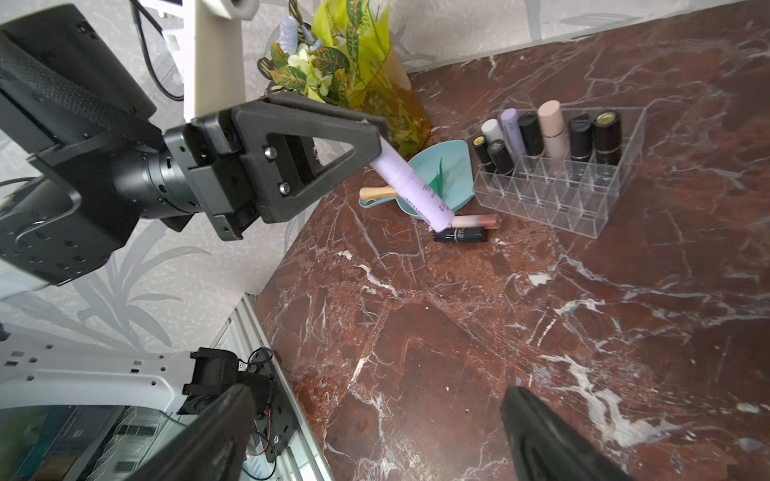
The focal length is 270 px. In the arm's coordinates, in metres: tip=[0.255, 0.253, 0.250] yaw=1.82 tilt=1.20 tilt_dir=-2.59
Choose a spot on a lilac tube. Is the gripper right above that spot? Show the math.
Lilac tube: pixel (410, 190)
Where the gripper would land: (536, 435)
Gap right in the image ≈ 0.008 m, after correcting for the viewing angle (in raw pixels, the point is left of the landing spot)
Gap up in the image ≈ 0.110 m
Image right, in the arm's axes = (cos(yaw), sin(yaw)) = (cos(1.82), sin(1.82)) = (-0.247, 0.969)
Image up, in the arm's axes = (-sin(yaw), cos(yaw)) = (-0.969, -0.247)
Move = gap right × image right + gap up × image up = 0.008 × (-0.247, 0.969) + 0.110 × (-0.969, -0.247) = (-0.109, -0.019) m
Goal = tip + move = (0.255, 0.253) + (-0.109, -0.019) = (0.146, 0.234) m
Length of the move = √((-0.109)² + (-0.019)²) = 0.111 m
Lined up (within 0.02 m)? 0.111 ≥ 0.02, so no
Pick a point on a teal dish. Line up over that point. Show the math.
Teal dish: pixel (449, 167)
Where the gripper would land: (536, 435)
Gap right in the image ≈ -0.022 m
Gap up in the image ≈ 0.362 m
Image right, in the arm's axes = (cos(yaw), sin(yaw)) = (cos(1.82), sin(1.82)) = (-0.247, 0.969)
Image up, in the arm's axes = (-sin(yaw), cos(yaw)) = (-0.969, -0.247)
Move = gap right × image right + gap up × image up = -0.022 × (-0.247, 0.969) + 0.362 × (-0.969, -0.247) = (-0.345, -0.111) m
Goal = tip + move = (0.255, 0.253) + (-0.345, -0.111) = (-0.090, 0.142) m
Length of the move = √((-0.345)² + (-0.111)²) = 0.362 m
Lined up before the move (within 0.02 m)? 0.362 ≥ 0.02, so no
